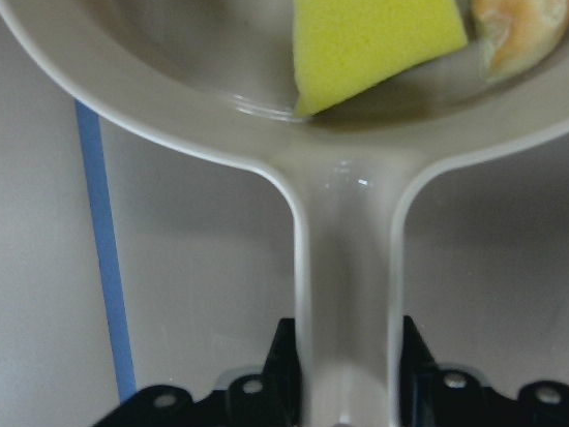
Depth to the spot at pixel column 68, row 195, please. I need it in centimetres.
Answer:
22 cm.
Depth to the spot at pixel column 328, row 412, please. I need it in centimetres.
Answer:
14 cm.
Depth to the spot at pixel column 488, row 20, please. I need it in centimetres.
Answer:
17 cm.
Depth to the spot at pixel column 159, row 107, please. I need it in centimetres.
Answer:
17 cm.
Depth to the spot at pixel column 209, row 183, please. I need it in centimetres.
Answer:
21 cm.
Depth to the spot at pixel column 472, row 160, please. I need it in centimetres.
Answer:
13 cm.
